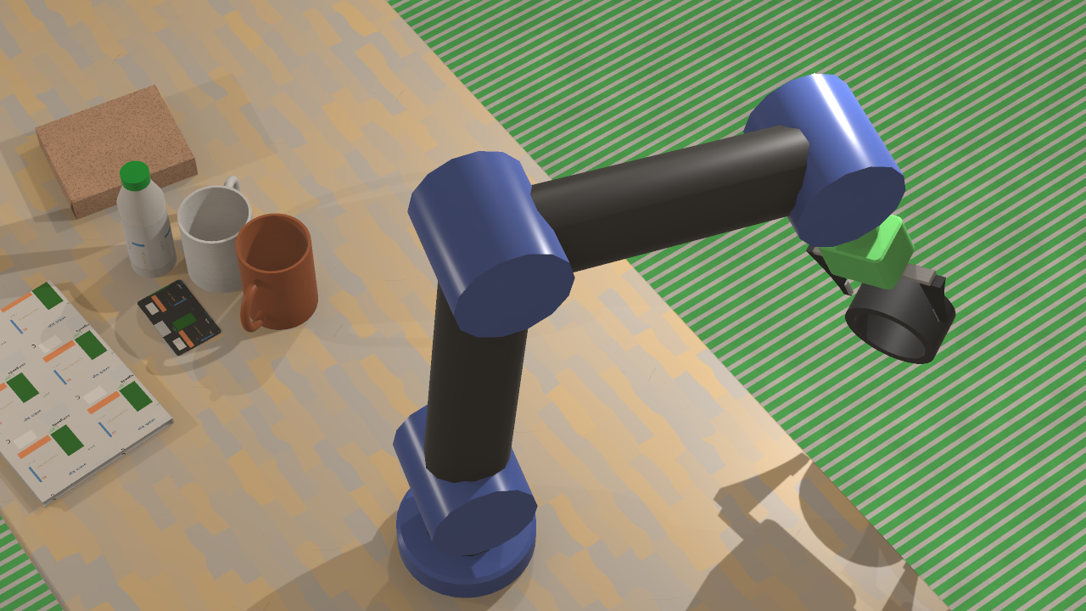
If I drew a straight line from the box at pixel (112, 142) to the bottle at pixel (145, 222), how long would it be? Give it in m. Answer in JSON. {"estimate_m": 0.19}
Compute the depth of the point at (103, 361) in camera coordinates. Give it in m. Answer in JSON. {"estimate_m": 2.27}
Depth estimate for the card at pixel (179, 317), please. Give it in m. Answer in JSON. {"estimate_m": 2.32}
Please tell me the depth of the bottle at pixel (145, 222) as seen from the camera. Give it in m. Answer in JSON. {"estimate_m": 2.27}
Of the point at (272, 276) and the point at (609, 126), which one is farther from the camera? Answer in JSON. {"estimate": "point at (609, 126)"}
